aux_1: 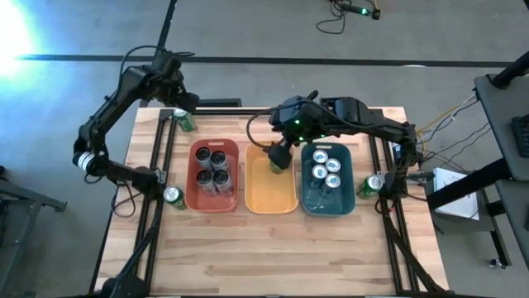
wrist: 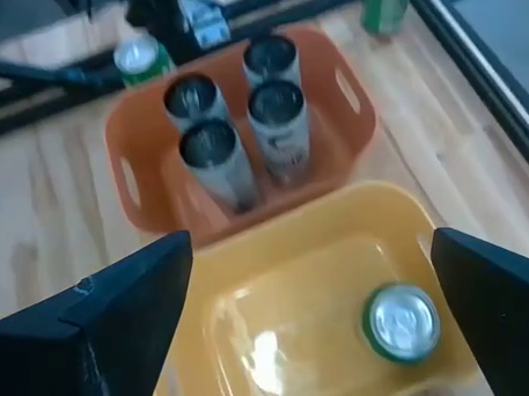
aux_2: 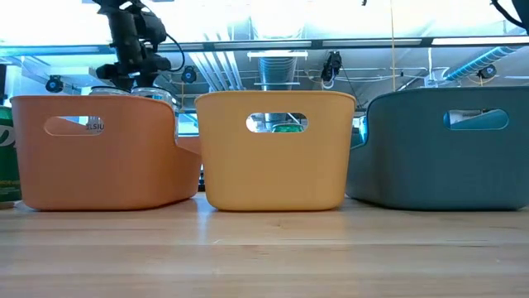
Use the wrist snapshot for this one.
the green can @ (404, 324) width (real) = 6 centimeters
